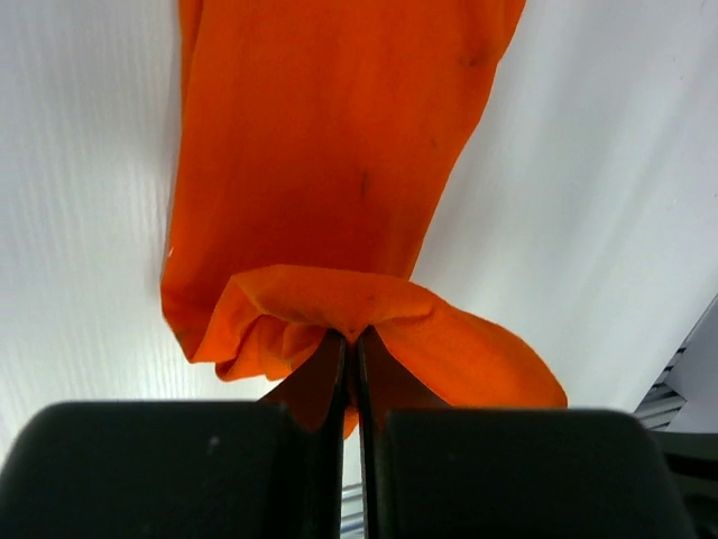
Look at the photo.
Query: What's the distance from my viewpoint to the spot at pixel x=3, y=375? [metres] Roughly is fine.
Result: 0.21
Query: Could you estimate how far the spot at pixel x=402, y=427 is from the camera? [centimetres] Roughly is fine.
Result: 4
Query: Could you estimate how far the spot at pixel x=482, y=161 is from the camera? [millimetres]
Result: 245
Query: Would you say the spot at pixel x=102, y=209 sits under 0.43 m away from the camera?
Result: yes
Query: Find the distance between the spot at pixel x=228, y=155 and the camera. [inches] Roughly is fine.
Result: 7
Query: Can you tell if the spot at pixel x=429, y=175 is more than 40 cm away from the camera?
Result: no
